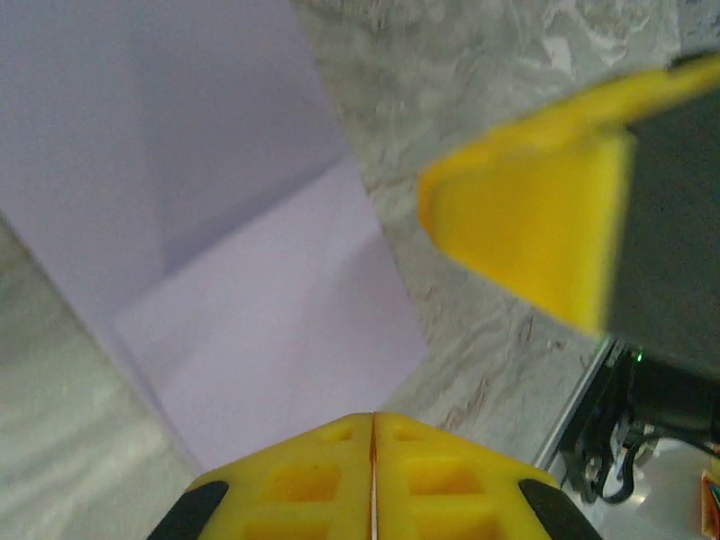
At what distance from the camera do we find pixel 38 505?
0.344ft

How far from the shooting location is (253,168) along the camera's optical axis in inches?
5.31

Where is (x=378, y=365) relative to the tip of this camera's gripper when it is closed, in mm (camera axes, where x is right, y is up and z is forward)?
(4, -3, 83)

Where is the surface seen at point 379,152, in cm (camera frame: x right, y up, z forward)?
(0.5, 4.5, 16.8)

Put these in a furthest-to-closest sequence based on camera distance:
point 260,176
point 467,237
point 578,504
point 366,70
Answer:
point 578,504
point 366,70
point 260,176
point 467,237

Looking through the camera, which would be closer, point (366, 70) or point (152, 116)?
point (152, 116)

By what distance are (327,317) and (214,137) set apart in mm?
70

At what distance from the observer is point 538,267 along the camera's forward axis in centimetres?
8.0

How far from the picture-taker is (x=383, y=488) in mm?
61

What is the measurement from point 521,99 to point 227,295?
184 mm

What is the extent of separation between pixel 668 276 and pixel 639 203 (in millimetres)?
14

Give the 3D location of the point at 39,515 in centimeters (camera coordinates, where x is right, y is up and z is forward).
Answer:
(-7.8, -5.9, 10.5)

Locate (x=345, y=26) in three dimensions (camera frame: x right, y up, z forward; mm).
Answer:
(-7, 85, 153)

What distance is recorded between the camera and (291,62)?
0.14m

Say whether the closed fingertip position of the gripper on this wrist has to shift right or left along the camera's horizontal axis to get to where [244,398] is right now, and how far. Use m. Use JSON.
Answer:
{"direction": "left", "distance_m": 0.039}

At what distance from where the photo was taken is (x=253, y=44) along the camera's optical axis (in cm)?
13.1

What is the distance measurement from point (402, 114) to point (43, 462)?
6.20 inches

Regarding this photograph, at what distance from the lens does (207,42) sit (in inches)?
4.82

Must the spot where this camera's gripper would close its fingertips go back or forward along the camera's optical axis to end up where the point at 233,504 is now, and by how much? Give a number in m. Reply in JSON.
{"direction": "back", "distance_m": 0.034}

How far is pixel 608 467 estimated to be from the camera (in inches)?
12.12

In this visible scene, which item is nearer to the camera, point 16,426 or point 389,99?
point 16,426

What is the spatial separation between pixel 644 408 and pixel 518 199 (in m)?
0.32

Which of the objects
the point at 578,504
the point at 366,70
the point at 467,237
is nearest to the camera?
the point at 467,237

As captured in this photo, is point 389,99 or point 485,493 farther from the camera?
point 389,99

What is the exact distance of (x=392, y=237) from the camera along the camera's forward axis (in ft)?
0.58

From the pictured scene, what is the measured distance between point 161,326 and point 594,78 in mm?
300

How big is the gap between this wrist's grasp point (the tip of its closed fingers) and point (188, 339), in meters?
0.06
